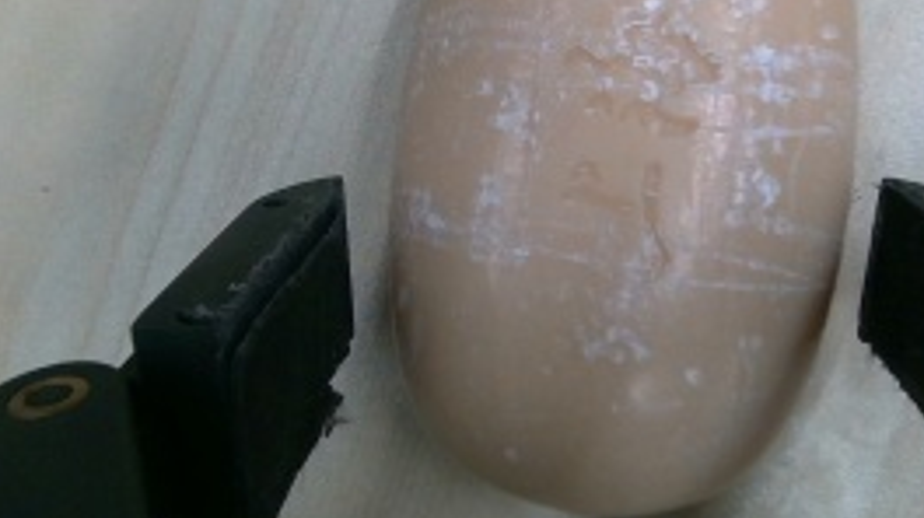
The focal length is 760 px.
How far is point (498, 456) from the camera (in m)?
0.090
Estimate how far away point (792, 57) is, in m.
0.088
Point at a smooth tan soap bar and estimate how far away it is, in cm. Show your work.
Location: (631, 99)
Edge pixels: (405, 137), (847, 183)
Span in pixels = √((847 − 405)² + (183 − 137)²) = 444 px
Physical span ≈ 5.4 cm
Depth = focal length × physical span / span in pixels = 760 × 5.4 / 444 = 9.2 cm
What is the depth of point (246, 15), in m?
0.117
